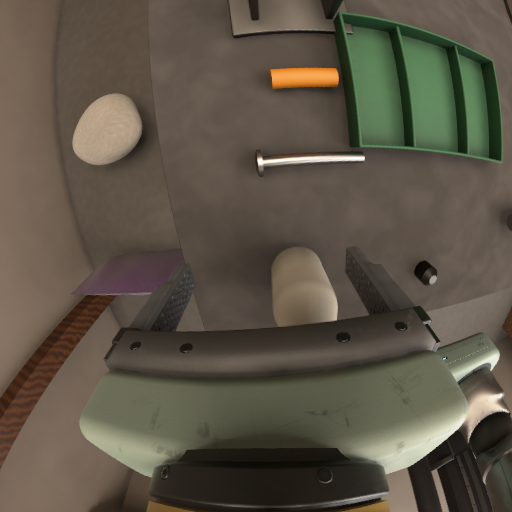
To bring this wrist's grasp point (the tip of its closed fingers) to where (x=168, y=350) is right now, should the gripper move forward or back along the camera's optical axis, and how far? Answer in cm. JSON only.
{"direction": "back", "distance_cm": 9.4}

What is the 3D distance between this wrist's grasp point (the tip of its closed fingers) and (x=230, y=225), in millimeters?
95

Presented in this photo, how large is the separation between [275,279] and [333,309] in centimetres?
6.5

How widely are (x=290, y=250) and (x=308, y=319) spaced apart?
0.322 feet

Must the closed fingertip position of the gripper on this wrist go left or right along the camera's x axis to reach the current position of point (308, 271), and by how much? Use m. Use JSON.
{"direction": "right", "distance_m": 0.036}

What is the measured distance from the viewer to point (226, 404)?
0.050m

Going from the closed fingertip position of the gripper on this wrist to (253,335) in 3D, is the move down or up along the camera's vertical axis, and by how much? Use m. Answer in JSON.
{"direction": "down", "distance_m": 0.018}

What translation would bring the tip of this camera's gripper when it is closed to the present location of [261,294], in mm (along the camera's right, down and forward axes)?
(-2, 38, 114)

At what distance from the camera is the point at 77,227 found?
3.540 ft

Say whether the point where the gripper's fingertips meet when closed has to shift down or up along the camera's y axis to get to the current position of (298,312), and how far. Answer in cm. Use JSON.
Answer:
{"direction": "down", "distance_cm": 3.2}

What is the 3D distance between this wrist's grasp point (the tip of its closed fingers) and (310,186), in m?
0.107

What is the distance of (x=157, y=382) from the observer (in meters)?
0.057

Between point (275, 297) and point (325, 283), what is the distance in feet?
0.142

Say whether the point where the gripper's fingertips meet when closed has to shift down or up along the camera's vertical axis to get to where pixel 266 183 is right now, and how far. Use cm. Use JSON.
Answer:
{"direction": "up", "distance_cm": 7.9}

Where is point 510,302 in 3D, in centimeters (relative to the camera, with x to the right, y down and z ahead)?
(240.3, 43.9, 122.7)

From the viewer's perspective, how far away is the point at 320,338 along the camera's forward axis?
0.222 feet

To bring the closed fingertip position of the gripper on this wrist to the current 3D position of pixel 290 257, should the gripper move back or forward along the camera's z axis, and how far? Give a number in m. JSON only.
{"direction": "forward", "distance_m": 0.063}

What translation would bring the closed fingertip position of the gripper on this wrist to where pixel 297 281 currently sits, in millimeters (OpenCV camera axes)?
(25, 12, 21)

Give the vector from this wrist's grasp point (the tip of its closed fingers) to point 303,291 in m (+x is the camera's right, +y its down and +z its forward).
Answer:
(0.028, 0.019, 0.011)

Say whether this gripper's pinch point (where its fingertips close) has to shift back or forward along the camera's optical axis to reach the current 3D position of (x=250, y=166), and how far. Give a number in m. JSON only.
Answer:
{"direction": "forward", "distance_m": 0.052}
